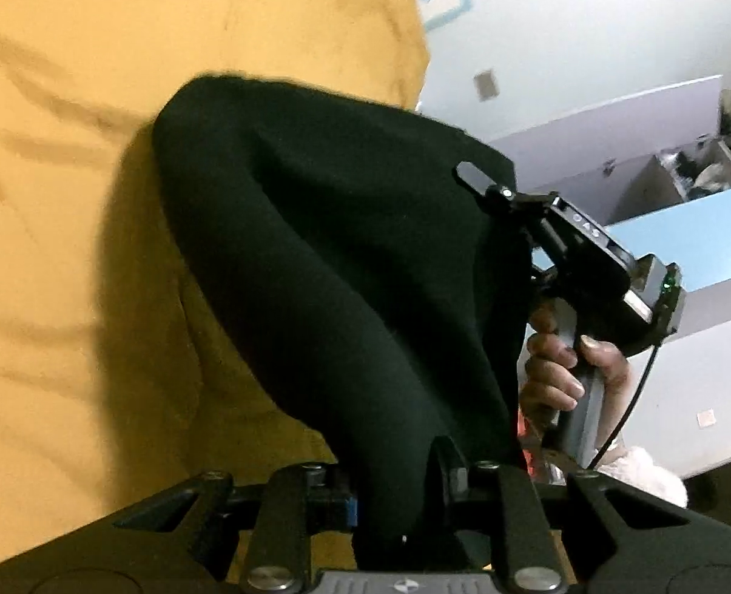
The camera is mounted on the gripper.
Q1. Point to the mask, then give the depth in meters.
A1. not visible

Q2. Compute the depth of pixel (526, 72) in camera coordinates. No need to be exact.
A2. about 1.87 m

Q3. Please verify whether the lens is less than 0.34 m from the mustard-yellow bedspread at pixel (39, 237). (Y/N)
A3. Y

